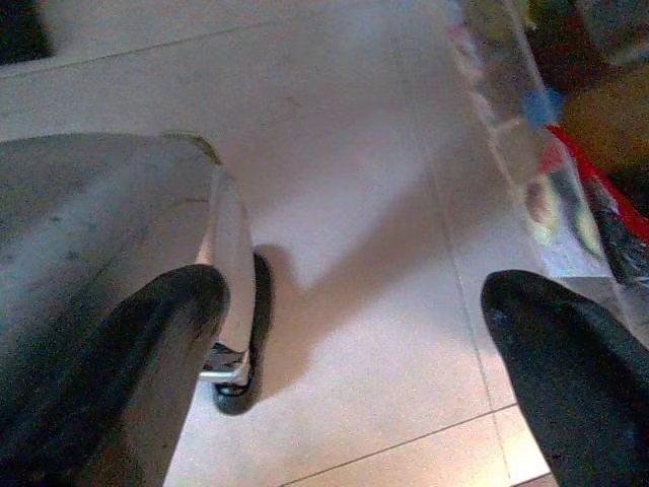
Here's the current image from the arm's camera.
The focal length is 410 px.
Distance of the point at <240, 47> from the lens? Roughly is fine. 54 centimetres
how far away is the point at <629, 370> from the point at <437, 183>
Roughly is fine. 51 centimetres
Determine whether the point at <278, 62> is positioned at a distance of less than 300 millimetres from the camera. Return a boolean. False
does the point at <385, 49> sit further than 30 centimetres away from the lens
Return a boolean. True
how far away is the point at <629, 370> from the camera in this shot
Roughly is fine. 6 centimetres
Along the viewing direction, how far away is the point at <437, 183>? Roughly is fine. 55 centimetres
